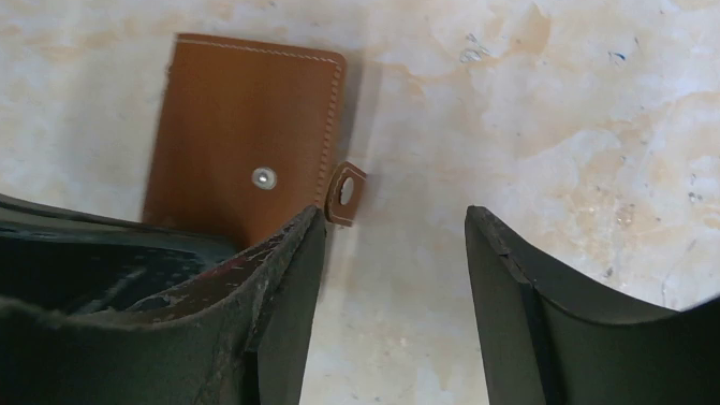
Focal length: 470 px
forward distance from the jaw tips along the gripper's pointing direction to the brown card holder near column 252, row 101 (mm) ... 52
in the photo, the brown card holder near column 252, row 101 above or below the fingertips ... above
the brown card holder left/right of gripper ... left
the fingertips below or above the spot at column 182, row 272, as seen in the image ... above
